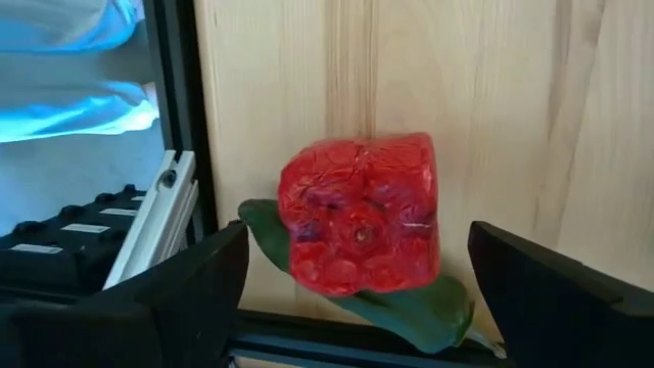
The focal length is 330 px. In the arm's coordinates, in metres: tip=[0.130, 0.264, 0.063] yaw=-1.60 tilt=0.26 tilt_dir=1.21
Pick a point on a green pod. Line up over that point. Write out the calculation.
Green pod: at (425, 313)
Going straight down, the gripper lands at: (360, 240)
Gap right in the image ≈ 0.025 m
Gap up in the image ≈ -0.049 m
Image right, in the arm's axes = (cos(yaw), sin(yaw)) = (cos(-1.60), sin(-1.60)) = (-0.029, -1.000)
Image up, in the arm's axes = (-sin(yaw), cos(yaw)) = (1.000, -0.029)
Move = gap right · image right + gap up · image up = 0.025 · (-0.029, -1.000) + (-0.049) · (1.000, -0.029) = (-0.050, -0.024) m
Goal = tip + move = (0.130, 0.264) + (-0.050, -0.024) = (0.080, 0.240) m
Distance to move = √((-0.050)² + (-0.024)²) = 0.055 m
Already lined up (within 0.02 m)? 0.055 ≥ 0.02, so no
